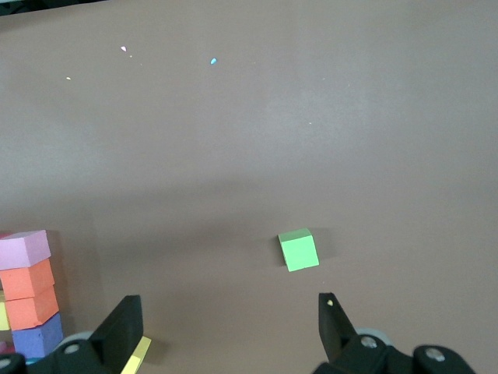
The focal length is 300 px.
Input: Sliding a ruler held flat across the picture from its top edge downward, which of the purple cube seen at [36, 342] or the pink block seen at [23, 249] does the ruler reach first?
Output: the pink block
Input: If you index the photo as a matrix with rows counted from the top, does the purple cube seen at [36, 342] sit in a later row than the orange block seen at [25, 282]?
Output: yes
Input: If a sideways scanning beam hits the pink block seen at [23, 249] after the green cube seen at [298, 245], is it travelling toward the left or right?
Output: left
Input: Nudge the purple cube seen at [36, 342] a little leftward in the picture: are the green cube seen at [298, 245] and the purple cube seen at [36, 342] then closer together or further apart?
Output: further apart
Input: Suppose a half-photo thumbnail must exclude the orange block seen at [25, 282]. Which half, left or right, should it show?
Output: right
Input: If the image centre were the origin and the x-axis pointed left, would the pink block seen at [23, 249]'s x value be negative or positive?
Output: positive
